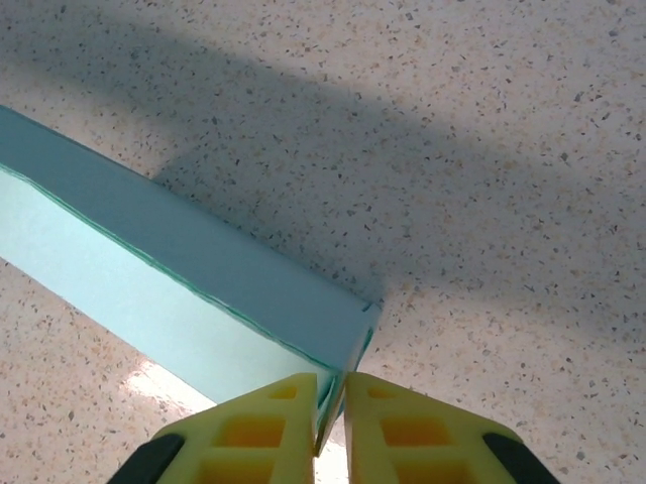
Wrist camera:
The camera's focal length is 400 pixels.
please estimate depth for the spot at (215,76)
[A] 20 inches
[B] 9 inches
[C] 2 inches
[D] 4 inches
B
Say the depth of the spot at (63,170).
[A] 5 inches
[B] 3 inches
A
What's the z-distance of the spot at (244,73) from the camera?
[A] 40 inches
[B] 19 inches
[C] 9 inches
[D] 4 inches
C
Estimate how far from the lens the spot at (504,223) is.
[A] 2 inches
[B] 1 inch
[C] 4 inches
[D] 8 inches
D
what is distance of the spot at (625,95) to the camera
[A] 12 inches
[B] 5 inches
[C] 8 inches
C
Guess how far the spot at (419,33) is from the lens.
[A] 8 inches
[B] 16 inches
A
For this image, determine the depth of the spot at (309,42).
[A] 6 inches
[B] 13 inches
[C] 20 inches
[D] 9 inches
D
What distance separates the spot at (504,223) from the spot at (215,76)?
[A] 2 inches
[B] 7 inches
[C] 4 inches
B
